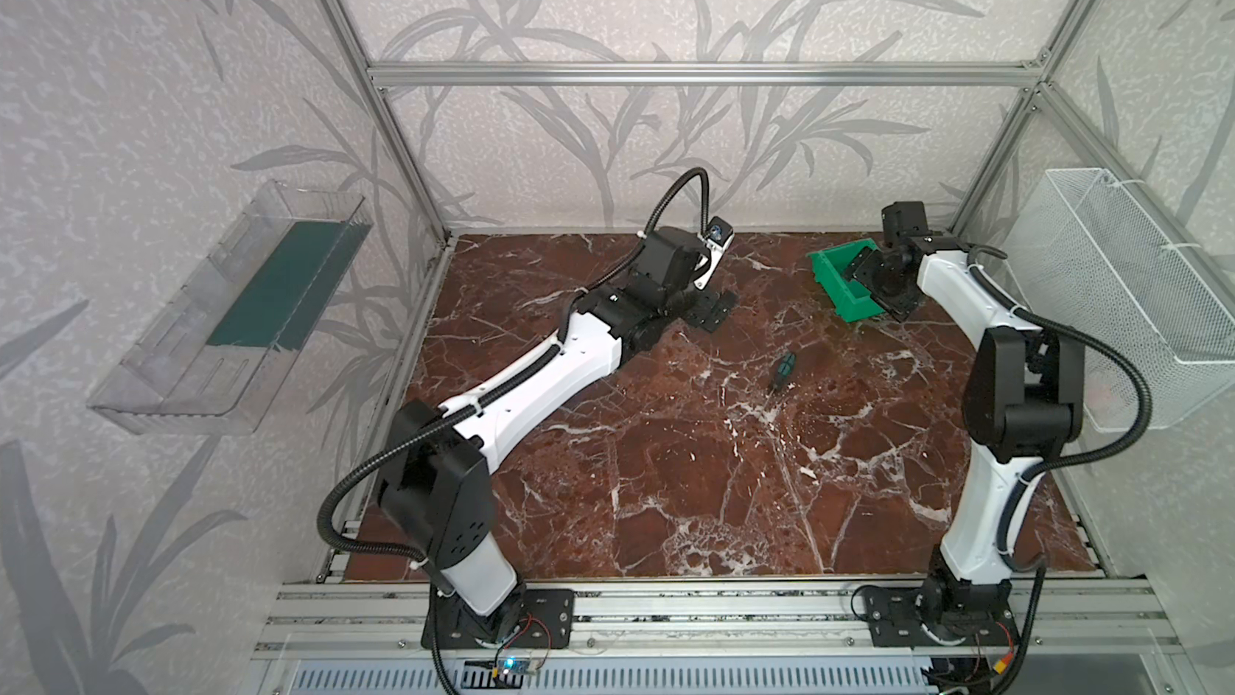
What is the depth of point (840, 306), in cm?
106.0
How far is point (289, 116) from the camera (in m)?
0.80
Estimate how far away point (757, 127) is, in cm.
108.4
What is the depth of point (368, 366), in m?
1.00
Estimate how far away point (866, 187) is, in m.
1.21
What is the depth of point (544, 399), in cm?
50.8
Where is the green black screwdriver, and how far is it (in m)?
(788, 364), 0.997 m
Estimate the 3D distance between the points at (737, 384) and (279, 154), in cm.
81.0
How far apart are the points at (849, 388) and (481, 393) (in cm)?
71.3
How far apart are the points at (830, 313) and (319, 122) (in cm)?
96.6
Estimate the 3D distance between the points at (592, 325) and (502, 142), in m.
0.68
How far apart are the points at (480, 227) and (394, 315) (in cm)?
28.6
